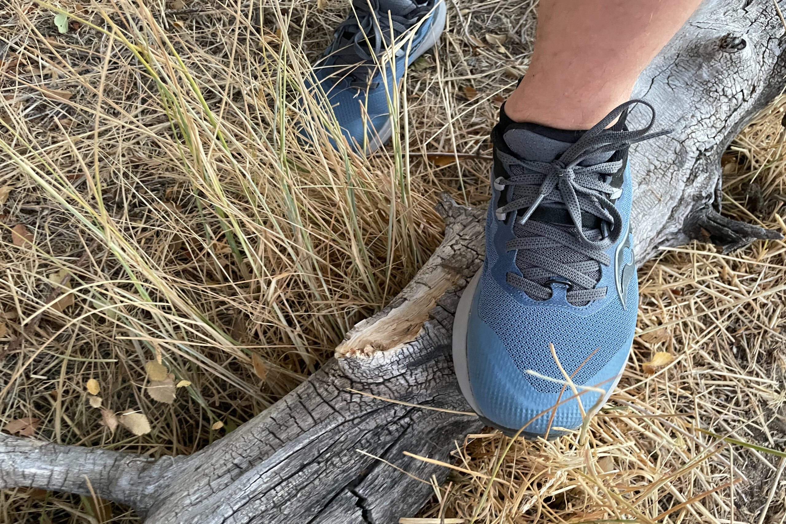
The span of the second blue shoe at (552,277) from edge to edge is 10 centimeters.
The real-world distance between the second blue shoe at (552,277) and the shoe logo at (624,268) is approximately 6 centimeters.
